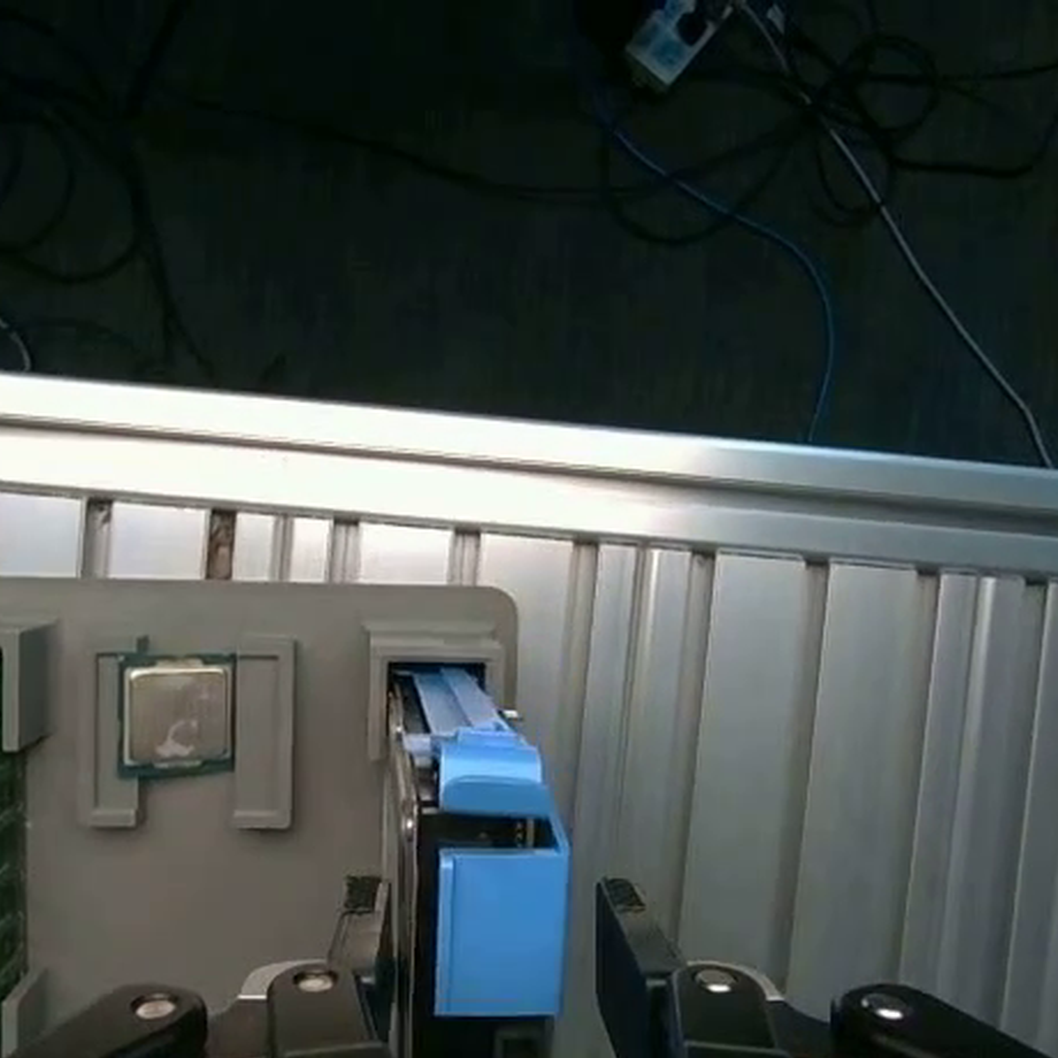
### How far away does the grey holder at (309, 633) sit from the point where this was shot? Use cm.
28.5 cm.

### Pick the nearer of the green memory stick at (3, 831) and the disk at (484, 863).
The disk.

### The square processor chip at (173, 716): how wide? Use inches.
1.3 in.

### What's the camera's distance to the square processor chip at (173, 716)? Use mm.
276 mm.

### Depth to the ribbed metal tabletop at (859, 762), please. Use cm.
30.4 cm.

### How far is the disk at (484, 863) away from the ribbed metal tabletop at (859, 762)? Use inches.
8.4 in.

